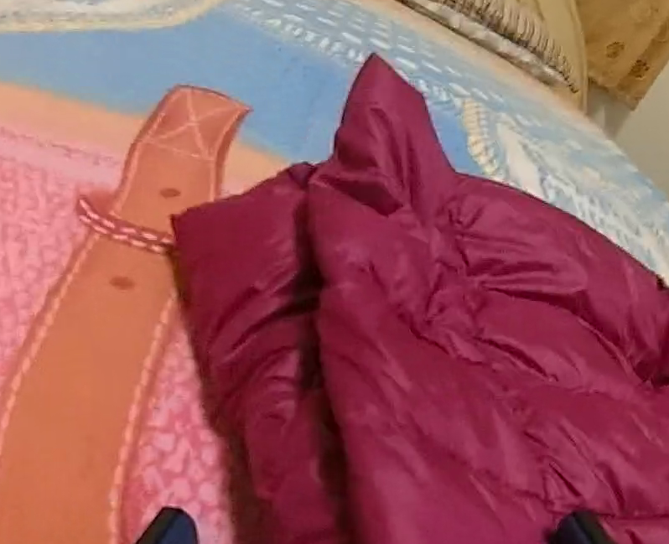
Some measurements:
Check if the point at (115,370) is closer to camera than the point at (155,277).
yes

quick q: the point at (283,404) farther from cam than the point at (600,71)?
no

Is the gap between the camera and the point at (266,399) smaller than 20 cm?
yes

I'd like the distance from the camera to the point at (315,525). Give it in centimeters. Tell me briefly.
Around 8.4 cm.

